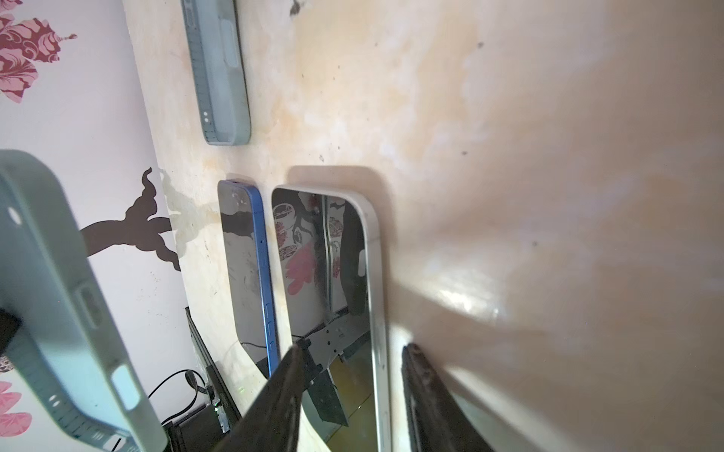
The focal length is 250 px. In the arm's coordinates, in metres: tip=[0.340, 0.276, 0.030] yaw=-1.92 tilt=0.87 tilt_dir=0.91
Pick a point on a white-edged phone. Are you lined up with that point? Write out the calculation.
White-edged phone: pixel (332, 274)
Spot straight below the gripper: (372, 342)
Offset right in the image ≈ -0.024 m
Offset up in the image ≈ 0.020 m
Image right, in the arm's axes = (cos(yaw), sin(yaw)) = (cos(-1.92), sin(-1.92)) = (-0.342, -0.940)
Image up, in the arm's axes = (-sin(yaw), cos(yaw)) = (0.940, -0.342)
Move = offset right · image right + offset up · image up = -0.024 · (-0.342, -0.940) + 0.020 · (0.940, -0.342) = (0.027, 0.016) m
Target = tip + move = (0.340, 0.276) + (0.027, 0.016) = (0.367, 0.292) m
Distance to move = √(0.027² + 0.016²) = 0.031 m
Lined up (within 0.02 m)? 0.031 ≥ 0.02, so no
